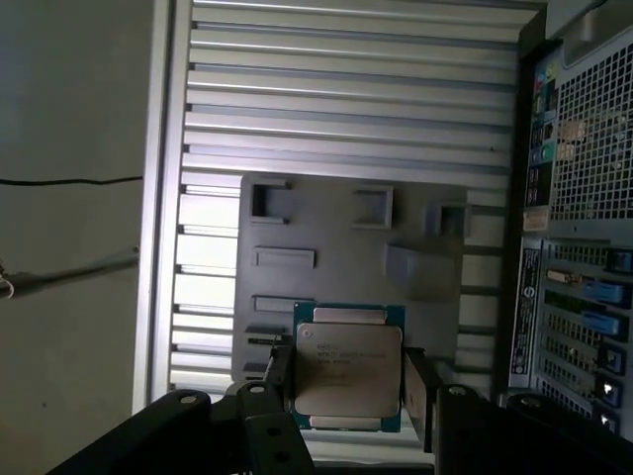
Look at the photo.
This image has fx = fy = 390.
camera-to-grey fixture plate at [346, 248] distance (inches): 14.8
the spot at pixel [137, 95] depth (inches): 47.4
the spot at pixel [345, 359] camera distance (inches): 6.2
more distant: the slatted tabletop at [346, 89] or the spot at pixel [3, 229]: spot at pixel [3, 229]
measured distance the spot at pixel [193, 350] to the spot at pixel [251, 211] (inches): 6.3
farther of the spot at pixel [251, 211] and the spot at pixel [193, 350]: spot at pixel [193, 350]
